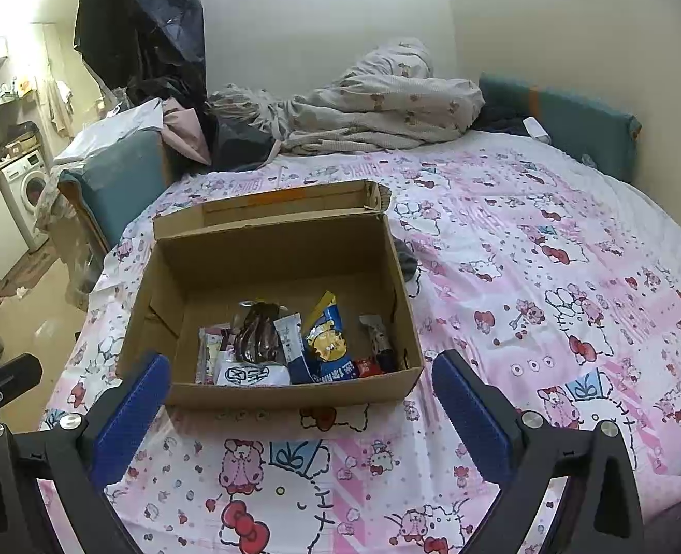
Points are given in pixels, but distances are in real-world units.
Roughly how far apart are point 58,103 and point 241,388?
340.1cm

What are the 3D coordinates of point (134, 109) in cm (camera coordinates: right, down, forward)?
(-72.3, -60.4, 85.5)

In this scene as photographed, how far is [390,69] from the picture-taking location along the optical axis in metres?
1.026

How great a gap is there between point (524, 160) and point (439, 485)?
91.1cm

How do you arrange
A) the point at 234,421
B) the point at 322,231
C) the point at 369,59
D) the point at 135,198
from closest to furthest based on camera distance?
the point at 234,421 → the point at 322,231 → the point at 135,198 → the point at 369,59

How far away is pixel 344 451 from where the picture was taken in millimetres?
271

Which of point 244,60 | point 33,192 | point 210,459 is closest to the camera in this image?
point 210,459

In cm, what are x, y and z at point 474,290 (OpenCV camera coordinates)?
(18.1, 1.9, 40.5)

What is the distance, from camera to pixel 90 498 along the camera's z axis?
3.8cm

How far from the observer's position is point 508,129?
3.424ft

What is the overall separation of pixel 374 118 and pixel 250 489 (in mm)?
1042

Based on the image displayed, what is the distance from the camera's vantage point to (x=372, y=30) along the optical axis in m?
1.297

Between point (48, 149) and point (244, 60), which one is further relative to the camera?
point (48, 149)

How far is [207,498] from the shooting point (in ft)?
0.743

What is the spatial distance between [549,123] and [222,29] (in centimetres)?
156.3

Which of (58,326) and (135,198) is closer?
(135,198)

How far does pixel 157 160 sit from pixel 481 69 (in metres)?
1.551

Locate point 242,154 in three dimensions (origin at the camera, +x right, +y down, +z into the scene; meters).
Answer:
(-0.312, -0.397, 0.948)

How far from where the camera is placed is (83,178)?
0.464 meters

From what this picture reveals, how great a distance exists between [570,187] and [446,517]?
0.791 meters

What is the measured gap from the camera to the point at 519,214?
22.16 inches

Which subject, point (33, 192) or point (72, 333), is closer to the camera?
point (72, 333)

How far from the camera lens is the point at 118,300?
0.460 meters
